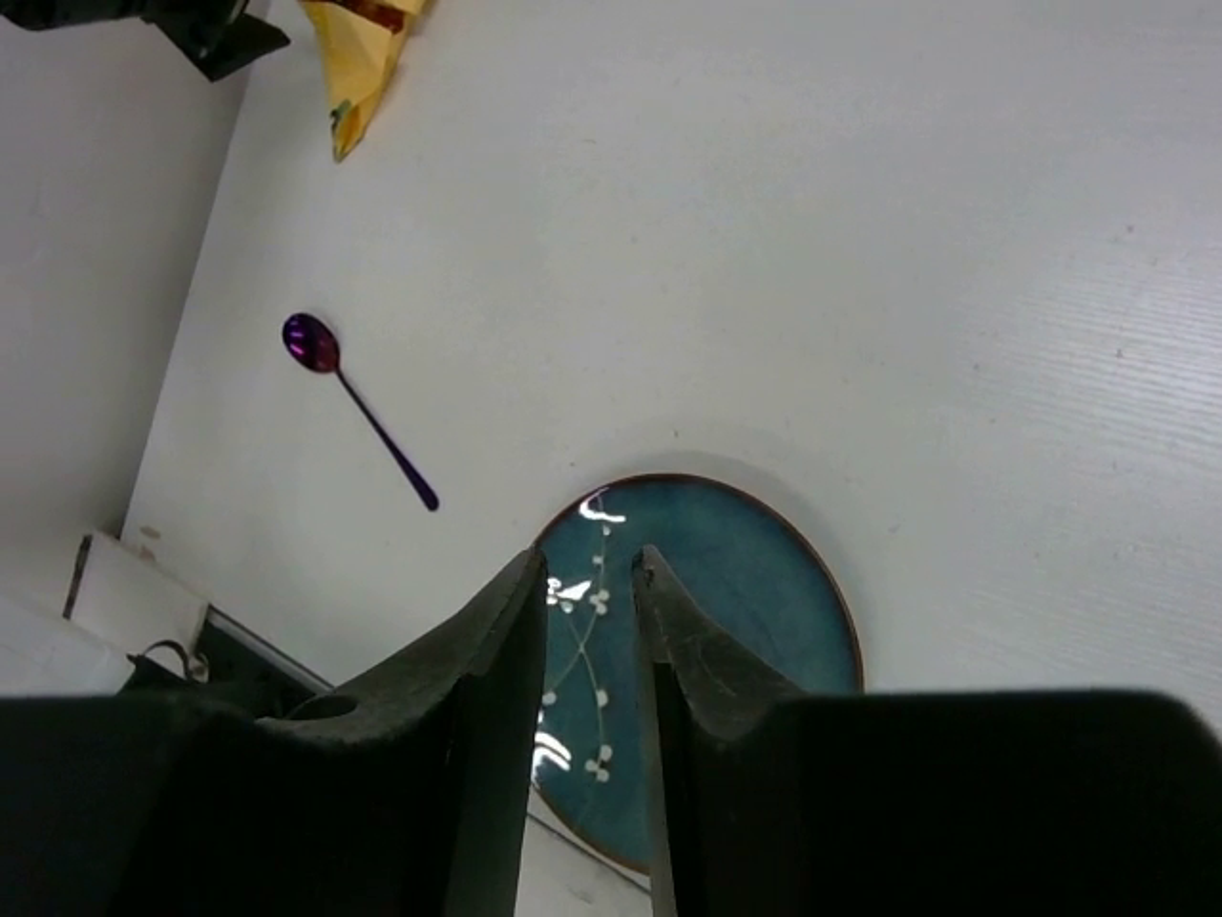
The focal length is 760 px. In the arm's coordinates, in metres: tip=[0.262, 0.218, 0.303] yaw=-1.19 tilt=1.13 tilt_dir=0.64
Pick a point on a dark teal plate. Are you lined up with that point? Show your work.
Dark teal plate: pixel (739, 558)
Going straight down, the gripper lands at: (869, 587)
Error right in the image: about -0.060 m
Error up in the image: about 0.017 m
Image right, in the arm's axes = (cos(yaw), sin(yaw)) = (cos(-1.19), sin(-1.19)) = (0.372, -0.928)
Image up, in the arm's axes = (-sin(yaw), cos(yaw)) = (0.928, 0.372)
Move = error right * image right + error up * image up = -0.060 * (0.372, -0.928) + 0.017 * (0.928, 0.372) = (-0.007, 0.062) m
New position = tip + move = (0.262, 0.218) + (-0.007, 0.062) = (0.255, 0.280) m
Length of the move = sqrt((-0.007)^2 + 0.062^2) = 0.062 m
Lined up (within 0.02 m)? 0.062 >= 0.02, so no
